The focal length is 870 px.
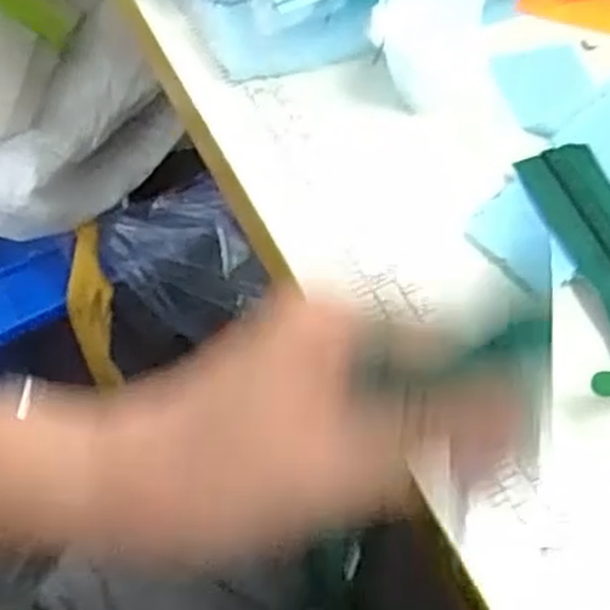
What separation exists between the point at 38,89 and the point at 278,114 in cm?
31.0

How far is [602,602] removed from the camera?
0.26 metres

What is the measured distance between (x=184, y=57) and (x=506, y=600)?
0.25m

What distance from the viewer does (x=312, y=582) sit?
0.41m

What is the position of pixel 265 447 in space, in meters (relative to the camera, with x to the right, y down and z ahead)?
(-0.010, 0.035, 0.218)

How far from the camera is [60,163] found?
22.95 inches

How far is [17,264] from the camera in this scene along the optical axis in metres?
0.65

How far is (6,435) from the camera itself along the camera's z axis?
25.2cm

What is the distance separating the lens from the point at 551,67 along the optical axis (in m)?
0.36

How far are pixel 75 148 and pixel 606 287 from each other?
0.40m

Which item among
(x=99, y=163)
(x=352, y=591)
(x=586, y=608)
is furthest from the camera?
(x=99, y=163)

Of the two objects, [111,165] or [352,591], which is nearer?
[352,591]

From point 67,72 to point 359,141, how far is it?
1.078ft

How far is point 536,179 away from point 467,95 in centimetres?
5.5

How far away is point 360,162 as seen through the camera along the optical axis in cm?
34.5

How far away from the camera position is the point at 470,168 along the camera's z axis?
13.34 inches

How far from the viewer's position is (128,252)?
0.63m

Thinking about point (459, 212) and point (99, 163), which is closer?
point (459, 212)

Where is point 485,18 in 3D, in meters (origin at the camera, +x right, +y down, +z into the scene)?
(0.080, -0.126, 0.377)

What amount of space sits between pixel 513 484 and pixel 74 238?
43.7cm

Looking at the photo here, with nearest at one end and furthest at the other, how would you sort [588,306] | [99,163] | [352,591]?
1. [588,306]
2. [352,591]
3. [99,163]

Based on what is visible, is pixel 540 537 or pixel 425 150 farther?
pixel 425 150

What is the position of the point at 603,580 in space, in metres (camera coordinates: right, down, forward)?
(0.091, 0.084, 0.261)
